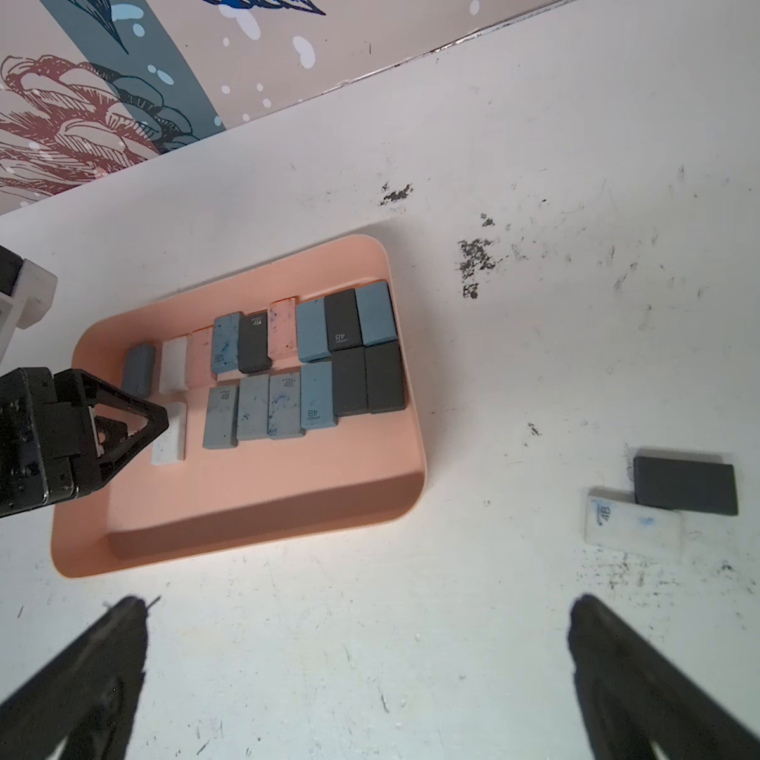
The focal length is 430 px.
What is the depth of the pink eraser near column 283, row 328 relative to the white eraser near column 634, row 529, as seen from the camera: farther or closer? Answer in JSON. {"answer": "farther"}
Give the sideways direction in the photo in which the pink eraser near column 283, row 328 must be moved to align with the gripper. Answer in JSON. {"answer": "right"}
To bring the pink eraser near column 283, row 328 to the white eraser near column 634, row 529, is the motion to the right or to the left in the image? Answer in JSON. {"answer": "right"}
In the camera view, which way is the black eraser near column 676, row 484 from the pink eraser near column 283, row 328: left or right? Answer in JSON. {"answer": "right"}
